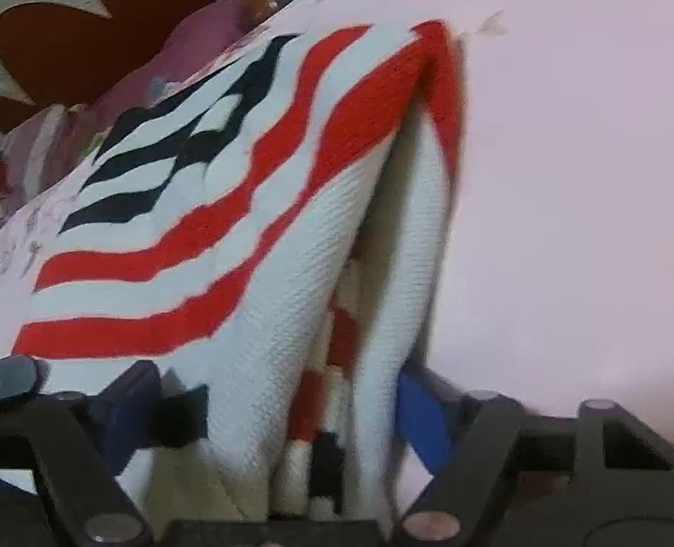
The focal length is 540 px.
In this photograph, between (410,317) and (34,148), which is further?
(34,148)

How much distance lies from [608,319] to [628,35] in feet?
0.318

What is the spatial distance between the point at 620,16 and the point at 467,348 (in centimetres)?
12.5

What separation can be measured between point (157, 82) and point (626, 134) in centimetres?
159.6

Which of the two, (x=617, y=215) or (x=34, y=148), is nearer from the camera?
(x=617, y=215)

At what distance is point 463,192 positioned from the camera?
173mm

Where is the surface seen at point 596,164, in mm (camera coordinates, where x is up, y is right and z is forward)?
(31, 76, 143)

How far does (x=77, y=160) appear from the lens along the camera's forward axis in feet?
5.482

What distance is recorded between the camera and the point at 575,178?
146 millimetres

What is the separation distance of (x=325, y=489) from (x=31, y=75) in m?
2.229

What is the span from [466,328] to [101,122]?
1869 millimetres

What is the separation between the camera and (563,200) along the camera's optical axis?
14.7 centimetres

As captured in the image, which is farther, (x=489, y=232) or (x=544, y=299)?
(x=489, y=232)

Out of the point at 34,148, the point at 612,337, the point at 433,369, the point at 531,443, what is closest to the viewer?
the point at 531,443

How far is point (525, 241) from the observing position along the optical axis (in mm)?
150

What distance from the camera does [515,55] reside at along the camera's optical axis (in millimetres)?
181

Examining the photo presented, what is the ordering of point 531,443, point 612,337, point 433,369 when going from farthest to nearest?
1. point 433,369
2. point 612,337
3. point 531,443

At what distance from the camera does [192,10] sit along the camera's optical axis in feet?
5.090

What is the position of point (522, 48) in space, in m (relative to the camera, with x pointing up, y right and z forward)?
(0.082, 0.070, 0.180)

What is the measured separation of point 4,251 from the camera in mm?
625

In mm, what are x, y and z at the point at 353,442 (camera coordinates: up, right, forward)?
(-39, 4, 121)

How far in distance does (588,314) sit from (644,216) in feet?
0.100

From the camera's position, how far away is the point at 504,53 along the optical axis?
185 millimetres
